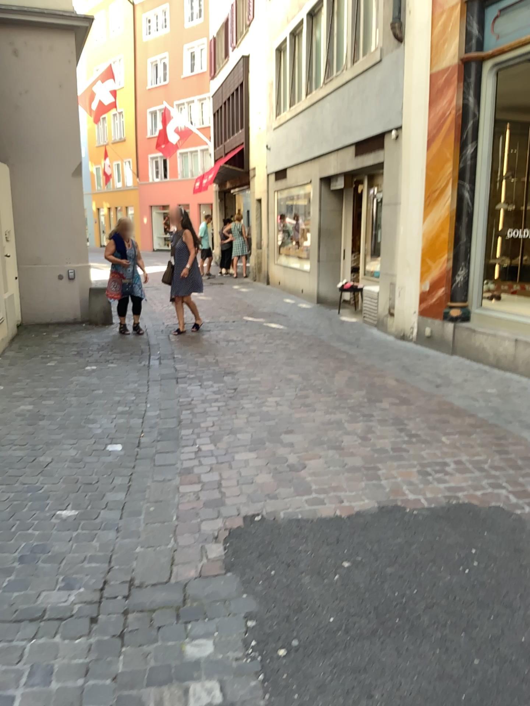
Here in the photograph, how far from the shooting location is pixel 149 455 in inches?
143

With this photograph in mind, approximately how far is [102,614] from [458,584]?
1334mm

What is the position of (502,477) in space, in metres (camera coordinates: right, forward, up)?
(1.30, 3.27, -0.70)

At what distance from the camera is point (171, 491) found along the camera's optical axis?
3123 millimetres

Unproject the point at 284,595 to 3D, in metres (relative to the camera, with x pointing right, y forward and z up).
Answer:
(0.07, 2.22, -0.92)

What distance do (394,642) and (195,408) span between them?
280 centimetres

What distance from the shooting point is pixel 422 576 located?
7.61 ft

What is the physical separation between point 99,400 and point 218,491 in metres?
1.98

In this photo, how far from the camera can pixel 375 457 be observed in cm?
354

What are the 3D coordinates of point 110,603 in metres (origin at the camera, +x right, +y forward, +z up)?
(-0.58, 2.20, -0.94)

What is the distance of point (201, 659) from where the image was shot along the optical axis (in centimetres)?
192

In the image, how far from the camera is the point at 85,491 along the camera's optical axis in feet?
10.2

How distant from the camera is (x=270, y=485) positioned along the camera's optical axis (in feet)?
10.4

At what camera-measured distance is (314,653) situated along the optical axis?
1930 mm

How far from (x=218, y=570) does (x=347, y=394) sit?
2687mm

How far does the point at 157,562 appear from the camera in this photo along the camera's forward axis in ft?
8.09

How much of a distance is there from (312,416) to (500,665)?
253 centimetres

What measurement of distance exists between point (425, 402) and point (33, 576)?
3217mm
